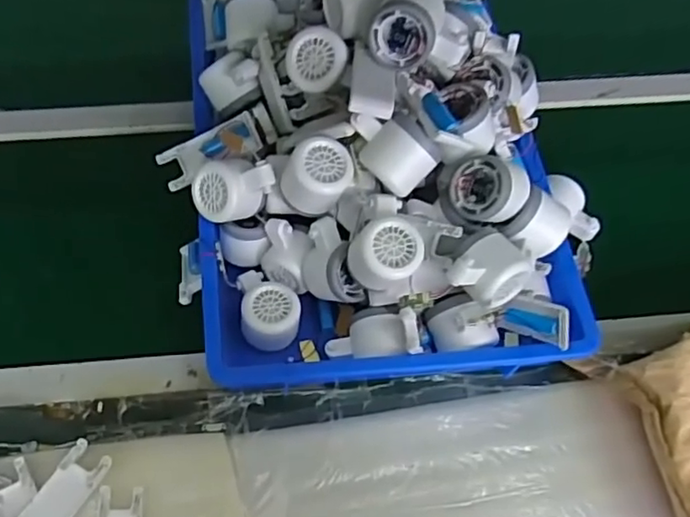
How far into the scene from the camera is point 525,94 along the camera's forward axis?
0.68 m

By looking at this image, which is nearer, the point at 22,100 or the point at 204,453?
the point at 204,453

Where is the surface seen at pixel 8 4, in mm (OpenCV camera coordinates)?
(-437, -327, 779)

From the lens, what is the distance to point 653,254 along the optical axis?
96.3 cm

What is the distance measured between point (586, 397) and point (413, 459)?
0.603 ft

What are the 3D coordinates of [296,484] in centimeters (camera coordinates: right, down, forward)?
(-4.5, 21.1, 54.0)

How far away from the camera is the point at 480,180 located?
584mm

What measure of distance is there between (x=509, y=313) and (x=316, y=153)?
23.5 cm

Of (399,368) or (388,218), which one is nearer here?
(388,218)

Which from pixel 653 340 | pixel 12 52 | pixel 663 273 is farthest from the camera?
pixel 663 273

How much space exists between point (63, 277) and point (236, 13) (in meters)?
0.34

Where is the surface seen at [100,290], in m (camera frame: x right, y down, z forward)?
(-0.259, 0.034, 0.613)

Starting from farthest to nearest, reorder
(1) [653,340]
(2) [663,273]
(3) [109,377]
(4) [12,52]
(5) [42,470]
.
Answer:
(2) [663,273]
(4) [12,52]
(1) [653,340]
(3) [109,377]
(5) [42,470]

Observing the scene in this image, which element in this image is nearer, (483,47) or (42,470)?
(42,470)

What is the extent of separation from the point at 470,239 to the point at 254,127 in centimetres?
24.1

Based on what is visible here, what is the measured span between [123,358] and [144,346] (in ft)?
0.08

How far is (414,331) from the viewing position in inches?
21.73

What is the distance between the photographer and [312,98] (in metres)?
0.64

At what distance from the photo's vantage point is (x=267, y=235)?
0.61m

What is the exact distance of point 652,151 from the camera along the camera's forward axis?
3.084 ft

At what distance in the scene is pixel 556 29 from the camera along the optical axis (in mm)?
1069

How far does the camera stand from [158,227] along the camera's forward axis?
0.62 meters

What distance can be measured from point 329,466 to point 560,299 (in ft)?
0.92
